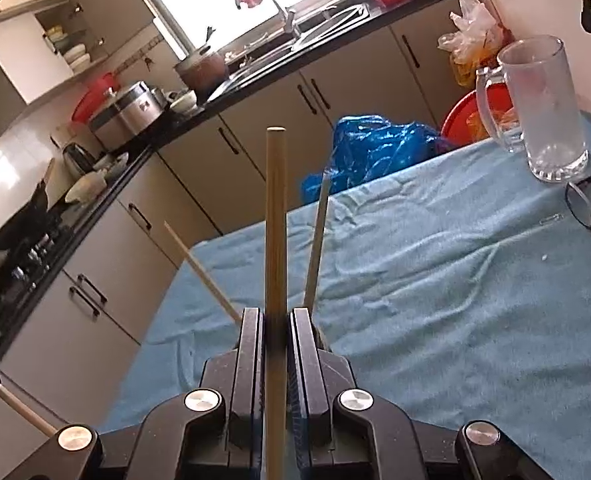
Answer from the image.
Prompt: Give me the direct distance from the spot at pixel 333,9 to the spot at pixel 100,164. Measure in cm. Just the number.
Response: 129.7

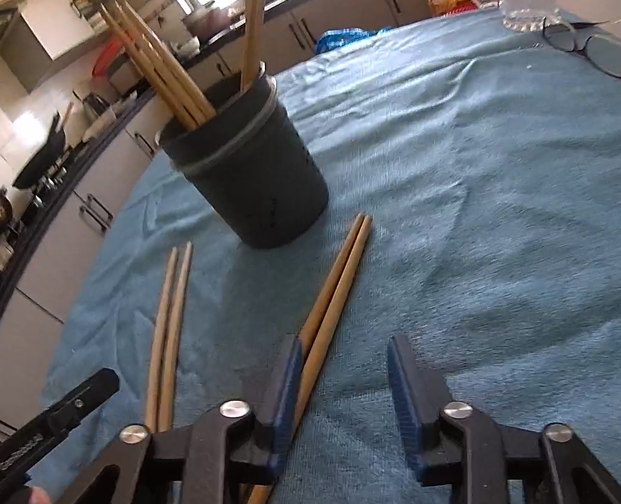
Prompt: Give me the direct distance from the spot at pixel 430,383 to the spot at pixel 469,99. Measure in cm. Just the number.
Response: 24.0

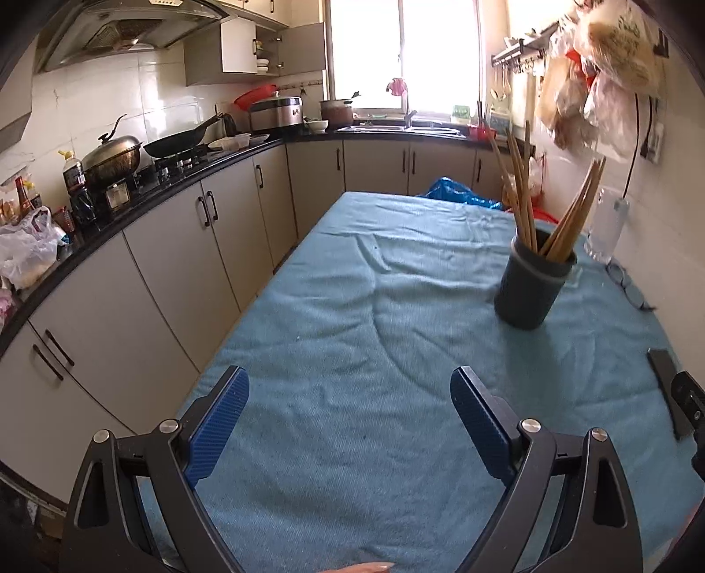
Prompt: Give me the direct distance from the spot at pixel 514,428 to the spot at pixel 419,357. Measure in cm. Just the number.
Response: 19.5

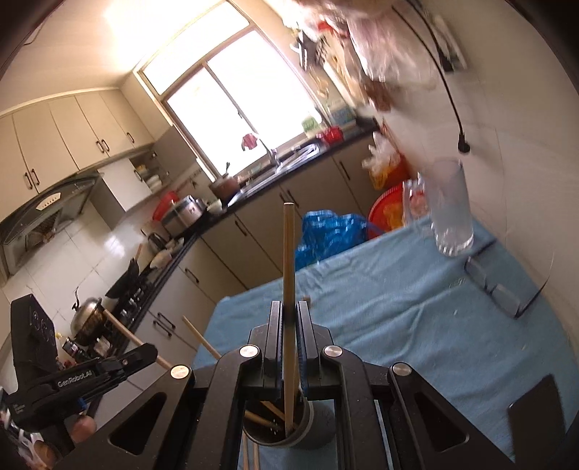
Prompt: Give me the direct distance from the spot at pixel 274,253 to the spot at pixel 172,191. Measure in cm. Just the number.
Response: 119.0

